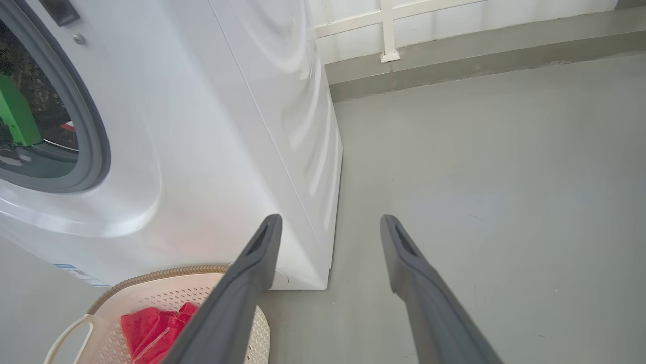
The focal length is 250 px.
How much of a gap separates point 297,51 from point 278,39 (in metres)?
0.070

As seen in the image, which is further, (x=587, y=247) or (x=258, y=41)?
(x=587, y=247)

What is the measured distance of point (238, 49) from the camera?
0.210m

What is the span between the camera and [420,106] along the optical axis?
2.567 ft

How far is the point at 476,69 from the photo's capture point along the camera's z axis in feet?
2.634

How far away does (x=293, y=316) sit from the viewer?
1.321 feet

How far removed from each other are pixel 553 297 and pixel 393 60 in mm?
819

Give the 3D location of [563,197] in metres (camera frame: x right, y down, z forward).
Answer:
(0.427, 0.025, 0.426)

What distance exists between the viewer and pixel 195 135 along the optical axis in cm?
20.5

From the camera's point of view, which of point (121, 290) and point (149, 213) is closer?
point (149, 213)

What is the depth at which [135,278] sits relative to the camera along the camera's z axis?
37.5 cm

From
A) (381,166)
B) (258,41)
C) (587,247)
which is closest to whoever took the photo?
(258,41)

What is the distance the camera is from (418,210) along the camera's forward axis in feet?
1.611

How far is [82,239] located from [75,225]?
2.5 cm

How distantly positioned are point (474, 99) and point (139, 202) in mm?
852

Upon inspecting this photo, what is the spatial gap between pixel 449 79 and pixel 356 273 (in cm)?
75.8

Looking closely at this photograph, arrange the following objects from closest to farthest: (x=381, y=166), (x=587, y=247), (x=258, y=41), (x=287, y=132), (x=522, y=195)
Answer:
(x=258, y=41), (x=287, y=132), (x=587, y=247), (x=522, y=195), (x=381, y=166)

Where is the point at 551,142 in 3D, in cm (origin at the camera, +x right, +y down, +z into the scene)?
(49.9, -9.2, 52.7)

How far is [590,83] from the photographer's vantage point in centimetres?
64.7

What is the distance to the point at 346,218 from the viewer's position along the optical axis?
52.3 centimetres

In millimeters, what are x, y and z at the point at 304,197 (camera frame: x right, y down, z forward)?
(-27, 20, 340)

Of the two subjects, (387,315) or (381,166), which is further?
(381,166)

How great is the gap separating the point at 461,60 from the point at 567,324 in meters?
0.772
